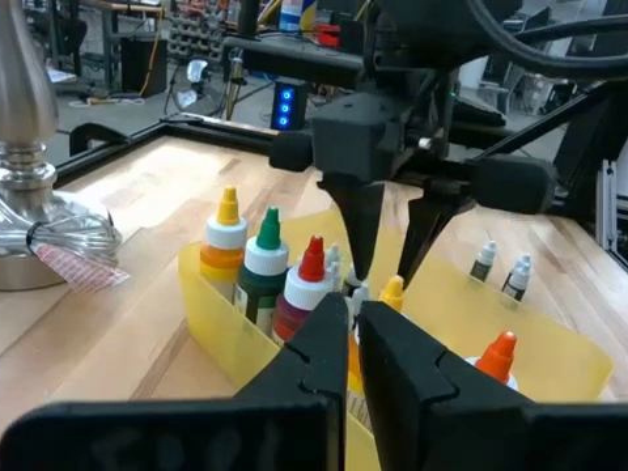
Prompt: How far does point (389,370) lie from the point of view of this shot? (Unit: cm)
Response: 7.5 centimeters

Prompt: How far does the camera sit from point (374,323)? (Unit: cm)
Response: 8.6 centimeters

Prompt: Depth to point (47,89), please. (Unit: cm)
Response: 36.7 centimeters

